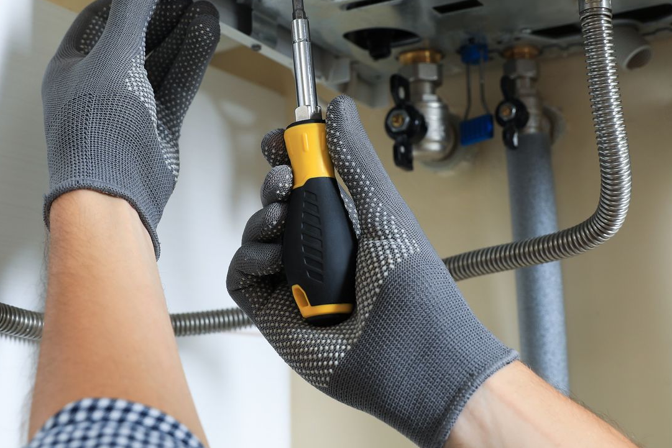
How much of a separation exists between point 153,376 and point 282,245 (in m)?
0.16

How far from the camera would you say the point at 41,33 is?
0.74 meters

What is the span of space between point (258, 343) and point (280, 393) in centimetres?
6

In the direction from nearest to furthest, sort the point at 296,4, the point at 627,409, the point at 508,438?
the point at 508,438 → the point at 296,4 → the point at 627,409

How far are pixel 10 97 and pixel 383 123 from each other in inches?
14.4

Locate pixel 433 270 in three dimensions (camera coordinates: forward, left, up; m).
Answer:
(0.57, -0.06, -0.03)

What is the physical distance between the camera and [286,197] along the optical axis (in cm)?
60

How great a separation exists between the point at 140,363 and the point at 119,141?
0.66 feet

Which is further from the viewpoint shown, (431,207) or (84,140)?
(431,207)

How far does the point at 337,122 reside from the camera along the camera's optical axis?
0.60 meters

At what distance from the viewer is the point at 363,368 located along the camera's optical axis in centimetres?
55

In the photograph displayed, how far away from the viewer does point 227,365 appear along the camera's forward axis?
0.86 m

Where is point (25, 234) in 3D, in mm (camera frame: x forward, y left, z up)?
(700, 240, -8)

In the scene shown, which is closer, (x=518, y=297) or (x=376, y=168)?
(x=376, y=168)

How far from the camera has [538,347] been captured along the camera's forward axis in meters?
0.78

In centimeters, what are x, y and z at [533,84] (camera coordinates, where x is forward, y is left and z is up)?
(83, -18, 13)

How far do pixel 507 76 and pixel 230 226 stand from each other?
0.30m

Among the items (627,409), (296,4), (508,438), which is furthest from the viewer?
(627,409)

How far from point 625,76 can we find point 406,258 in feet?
1.23

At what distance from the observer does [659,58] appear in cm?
81

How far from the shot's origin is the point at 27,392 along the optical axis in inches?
26.8

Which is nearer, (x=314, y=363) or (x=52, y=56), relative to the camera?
(x=314, y=363)

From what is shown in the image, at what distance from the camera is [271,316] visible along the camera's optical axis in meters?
0.61
